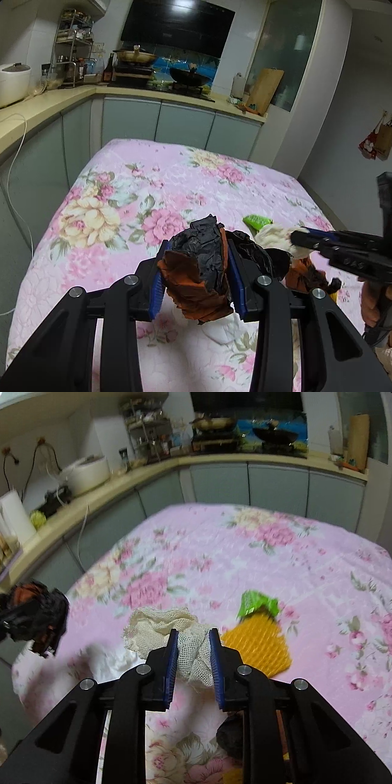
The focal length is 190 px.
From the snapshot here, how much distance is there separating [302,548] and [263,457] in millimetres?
846

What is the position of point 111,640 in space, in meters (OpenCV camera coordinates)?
(-0.121, 0.075, 0.239)

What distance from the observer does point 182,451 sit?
1.131 meters

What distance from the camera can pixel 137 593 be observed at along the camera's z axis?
296 millimetres

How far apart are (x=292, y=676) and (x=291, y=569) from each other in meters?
0.176

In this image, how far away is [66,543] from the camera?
48.7 centimetres

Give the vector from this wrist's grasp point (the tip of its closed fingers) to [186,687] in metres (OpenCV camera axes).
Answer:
(-0.010, 0.070, 0.053)

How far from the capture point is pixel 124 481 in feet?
2.248

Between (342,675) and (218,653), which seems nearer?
(218,653)

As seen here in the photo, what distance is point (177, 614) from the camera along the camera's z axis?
14.2 cm

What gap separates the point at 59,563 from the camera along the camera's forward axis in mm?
480

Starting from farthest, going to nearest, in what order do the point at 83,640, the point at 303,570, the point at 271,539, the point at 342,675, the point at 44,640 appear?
the point at 271,539
the point at 303,570
the point at 83,640
the point at 342,675
the point at 44,640

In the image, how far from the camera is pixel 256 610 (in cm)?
19.5

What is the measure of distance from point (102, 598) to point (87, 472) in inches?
34.56

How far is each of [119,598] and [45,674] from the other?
0.193 metres

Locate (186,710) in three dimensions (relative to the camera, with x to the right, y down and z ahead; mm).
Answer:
(-9, 127, 163)

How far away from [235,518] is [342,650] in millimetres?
347

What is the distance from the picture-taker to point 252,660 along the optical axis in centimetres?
15.5

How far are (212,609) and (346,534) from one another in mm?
372

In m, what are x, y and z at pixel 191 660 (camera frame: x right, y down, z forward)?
(-0.003, 0.048, 0.116)

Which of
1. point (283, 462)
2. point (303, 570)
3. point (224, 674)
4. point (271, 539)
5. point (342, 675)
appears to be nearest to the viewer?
point (224, 674)

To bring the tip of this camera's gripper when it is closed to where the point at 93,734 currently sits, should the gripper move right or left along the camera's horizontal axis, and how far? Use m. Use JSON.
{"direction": "left", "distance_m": 0.037}

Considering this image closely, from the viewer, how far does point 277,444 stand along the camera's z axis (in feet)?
2.905

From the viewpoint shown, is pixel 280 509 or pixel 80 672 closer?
pixel 80 672

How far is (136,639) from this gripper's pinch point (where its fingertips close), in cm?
4.7

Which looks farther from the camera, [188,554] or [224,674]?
[188,554]

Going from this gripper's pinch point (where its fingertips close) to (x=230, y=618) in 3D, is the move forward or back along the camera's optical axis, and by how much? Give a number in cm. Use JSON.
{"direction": "forward", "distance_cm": 10.6}
